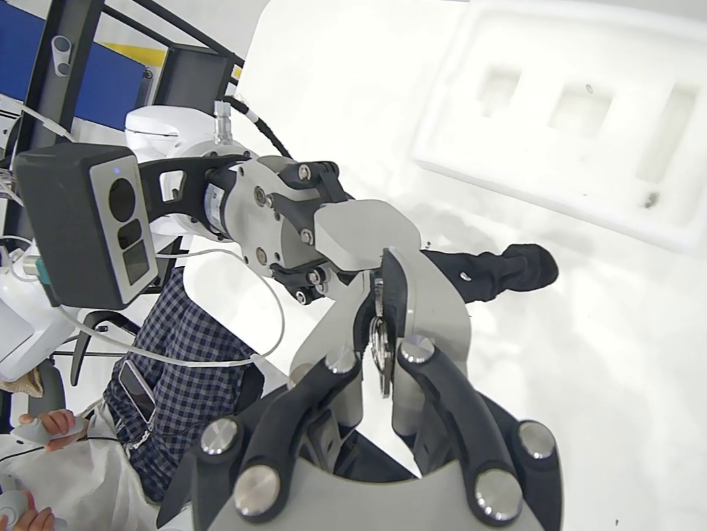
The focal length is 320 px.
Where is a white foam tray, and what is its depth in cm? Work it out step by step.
Location: (595, 130)
Edge pixels: (557, 210), (624, 8)
Apparent size = sqrt((624 - 557)^2 + (210 - 8)^2) = 213 px
Real size ≈ 21.6 cm
Depth = focal length * real size / apparent size = 320 * 21.6 / 213 = 32.5 cm
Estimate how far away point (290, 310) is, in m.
0.529
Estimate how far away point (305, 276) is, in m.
0.188
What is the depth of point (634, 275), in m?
0.328
